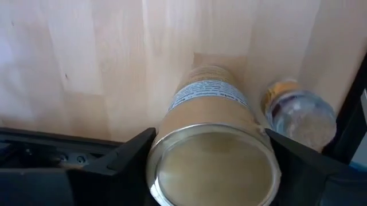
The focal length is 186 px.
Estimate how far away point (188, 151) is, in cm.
7.9
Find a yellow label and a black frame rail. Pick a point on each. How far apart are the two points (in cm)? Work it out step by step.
Yellow label: pixel (280, 88), depth ≈ 15.4 cm
Black frame rail: pixel (352, 115), depth ≈ 16.9 cm
Offset across the image ≈ 7.8 cm
Depth offset = 16.9 − 15.4 = 1.5 cm
Total distance = √(offset across the image² + depth offset²) = √(7.8² + 1.5²) = 7.9 cm
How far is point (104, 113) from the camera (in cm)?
20.9
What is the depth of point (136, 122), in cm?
20.8
